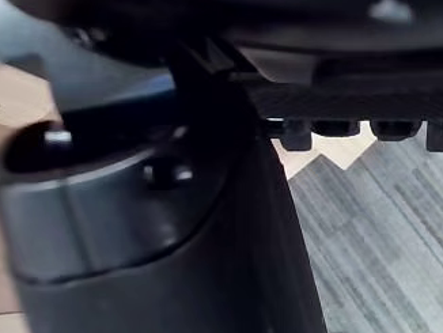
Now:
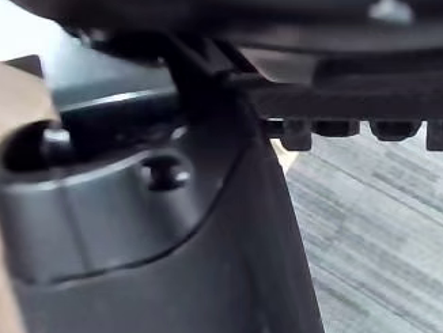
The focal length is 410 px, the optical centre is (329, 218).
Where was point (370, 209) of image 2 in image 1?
[380, 218]
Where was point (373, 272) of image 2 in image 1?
[360, 273]
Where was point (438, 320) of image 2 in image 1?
out of view
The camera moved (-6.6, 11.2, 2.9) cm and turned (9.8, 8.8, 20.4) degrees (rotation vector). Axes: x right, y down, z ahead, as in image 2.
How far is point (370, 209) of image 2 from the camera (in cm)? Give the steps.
Same point in image 1: (380, 218)
Lens distortion: small
Without the rotation = (380, 218) rotated by (-9.8, -8.8, -20.4) degrees = (327, 280)
Parallax in y = 280 - 209 = 71 px
Pixels from centre = 280 - 218 = 62 px
Depth = (focal length · move down - pixels from centre · move ahead) / parallax = (410 · 11.2 - 62 · 2.9) / 71 = (4592 - 179.8) / 71 = 4412.2 / 71 = 62.1 cm
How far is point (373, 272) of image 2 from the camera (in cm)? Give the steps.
Same point in image 1: (360, 273)
Lens distortion: small
Without the rotation = (360, 273) rotated by (-9.8, -8.8, -20.4) degrees = (329, 341)
Parallax in y = 341 - 272 = 69 px
Pixels from centre = 341 - 218 = 123 px
Depth = (focal length · move down - pixels from centre · move ahead) / parallax = (410 · 11.2 - 123 · 2.9) / 69 = (4592 - 356.7) / 69 = 4235.3 / 69 = 61.4 cm
